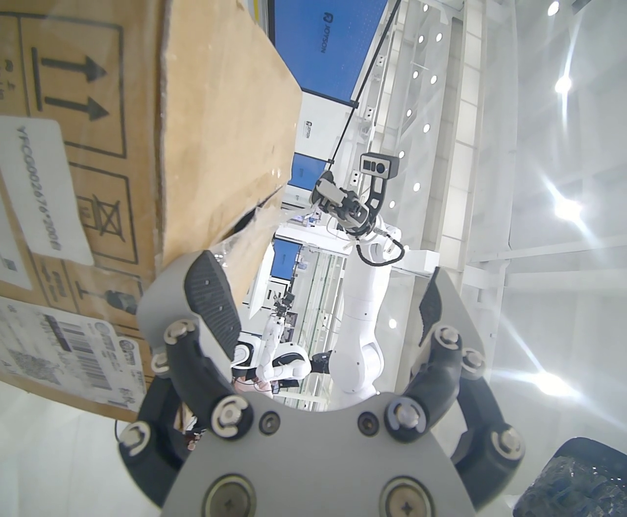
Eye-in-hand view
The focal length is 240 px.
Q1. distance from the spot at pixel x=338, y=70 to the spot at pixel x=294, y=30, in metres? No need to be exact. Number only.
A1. 0.57

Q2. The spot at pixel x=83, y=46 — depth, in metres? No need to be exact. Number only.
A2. 0.07

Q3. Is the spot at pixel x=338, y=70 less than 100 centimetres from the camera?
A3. no

